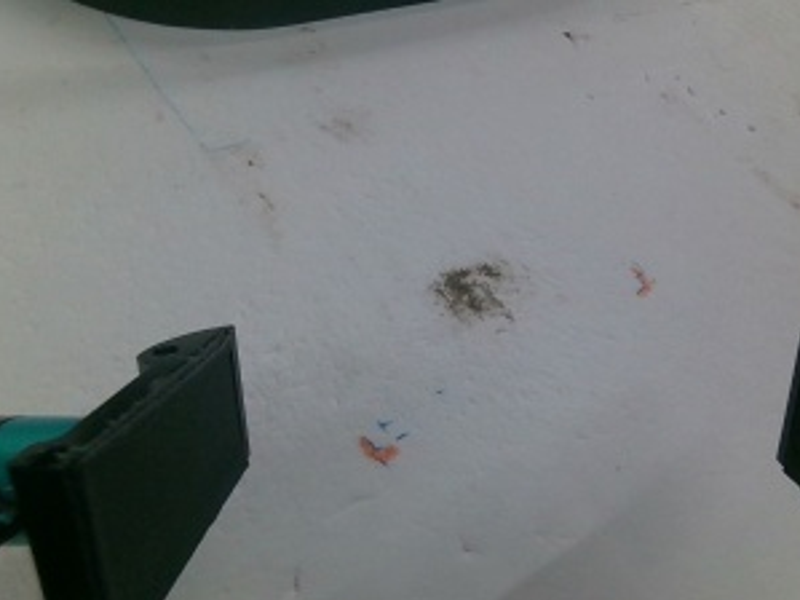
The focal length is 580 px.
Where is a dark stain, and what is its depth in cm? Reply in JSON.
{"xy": [469, 287], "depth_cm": 16.5}
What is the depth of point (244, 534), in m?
0.12
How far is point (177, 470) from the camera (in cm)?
7.3
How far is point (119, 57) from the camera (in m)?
0.18
